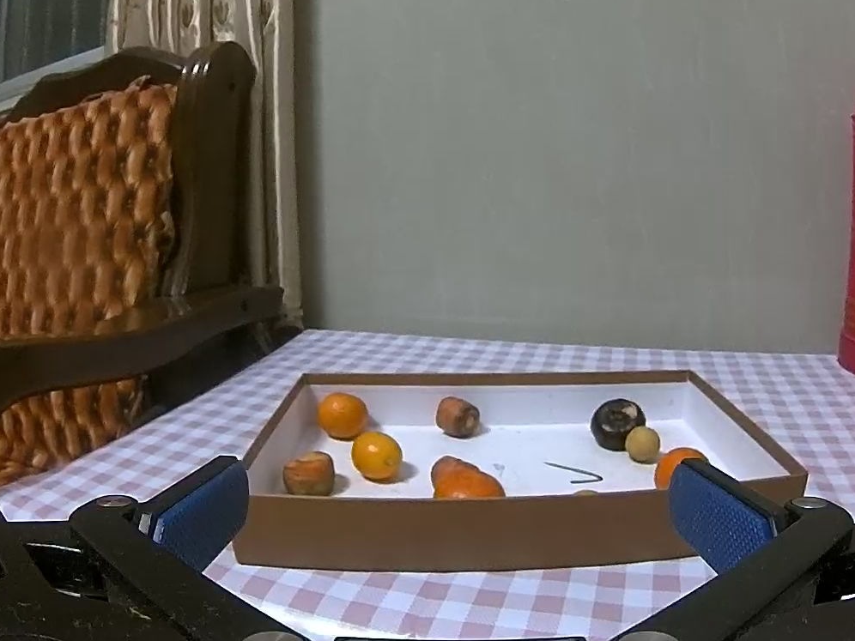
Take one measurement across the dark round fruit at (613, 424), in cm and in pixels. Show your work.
Real size ~ 4.2 cm
Edges: (598, 443), (633, 401)
Size in the image = sqrt((633 - 598)**2 + (443 - 401)**2) = 55 px
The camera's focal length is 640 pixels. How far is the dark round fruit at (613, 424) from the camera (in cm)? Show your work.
Depth = focal length * real size / size in the image = 640 * 4.2 / 55 = 48.9 cm
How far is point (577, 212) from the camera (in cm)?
78.8
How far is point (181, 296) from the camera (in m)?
0.72
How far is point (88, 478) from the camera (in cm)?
40.5
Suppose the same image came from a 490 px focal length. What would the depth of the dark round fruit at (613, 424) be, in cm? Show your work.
Depth = focal length * real size / size in the image = 490 * 4.2 / 55 = 37.4 cm
